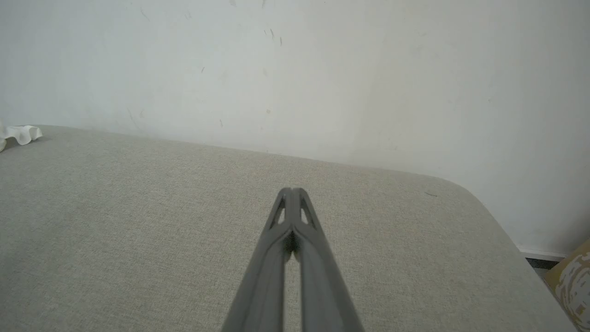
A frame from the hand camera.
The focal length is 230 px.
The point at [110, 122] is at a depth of 63.3 centimetres.
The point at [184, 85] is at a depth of 53.5 centimetres.
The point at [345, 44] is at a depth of 43.0 centimetres.
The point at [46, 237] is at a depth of 23.8 centimetres.
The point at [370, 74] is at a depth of 45.3 centimetres.
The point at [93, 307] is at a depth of 19.1 centimetres.
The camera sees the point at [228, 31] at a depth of 45.1 centimetres.
